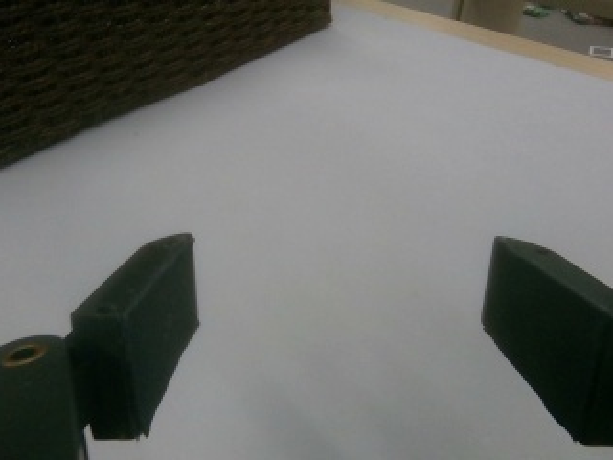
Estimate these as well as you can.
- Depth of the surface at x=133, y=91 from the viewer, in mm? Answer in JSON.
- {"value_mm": 343}
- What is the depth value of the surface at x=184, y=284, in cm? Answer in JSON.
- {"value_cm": 9.3}
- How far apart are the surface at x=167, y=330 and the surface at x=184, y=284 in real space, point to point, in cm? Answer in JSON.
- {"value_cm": 1.3}
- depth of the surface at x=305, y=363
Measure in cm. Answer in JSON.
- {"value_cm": 18.9}
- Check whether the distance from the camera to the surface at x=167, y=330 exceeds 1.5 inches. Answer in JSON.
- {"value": true}
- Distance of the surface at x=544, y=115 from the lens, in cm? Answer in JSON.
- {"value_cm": 32.4}
